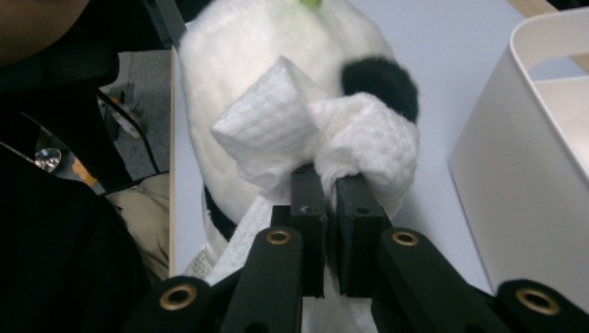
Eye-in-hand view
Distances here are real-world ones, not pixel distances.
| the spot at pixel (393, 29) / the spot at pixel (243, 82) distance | 40 cm |
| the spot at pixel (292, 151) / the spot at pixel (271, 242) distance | 4 cm |
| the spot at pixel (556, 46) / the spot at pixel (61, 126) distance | 61 cm |
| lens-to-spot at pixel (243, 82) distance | 12 cm |
